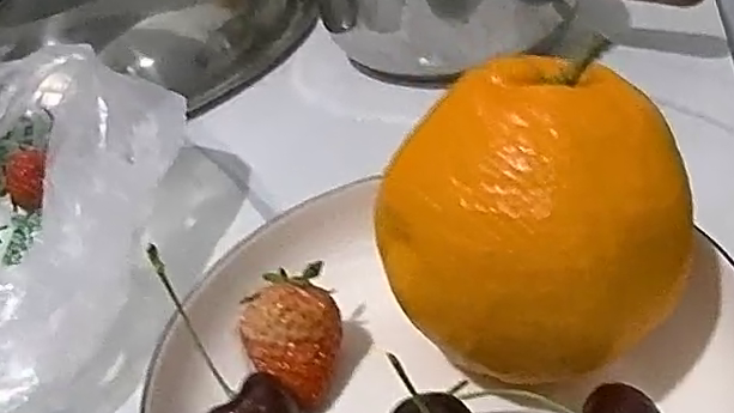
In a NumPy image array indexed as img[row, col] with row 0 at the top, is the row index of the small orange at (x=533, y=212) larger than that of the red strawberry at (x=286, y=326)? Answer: no
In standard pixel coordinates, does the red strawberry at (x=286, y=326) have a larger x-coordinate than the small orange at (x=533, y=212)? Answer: no
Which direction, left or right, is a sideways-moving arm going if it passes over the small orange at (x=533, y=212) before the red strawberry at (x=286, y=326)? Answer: left
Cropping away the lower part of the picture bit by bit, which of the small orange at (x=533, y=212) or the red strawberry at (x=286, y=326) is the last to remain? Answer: the small orange
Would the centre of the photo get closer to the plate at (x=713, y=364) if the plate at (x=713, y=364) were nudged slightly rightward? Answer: no
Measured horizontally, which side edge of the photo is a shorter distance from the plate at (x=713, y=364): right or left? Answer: right
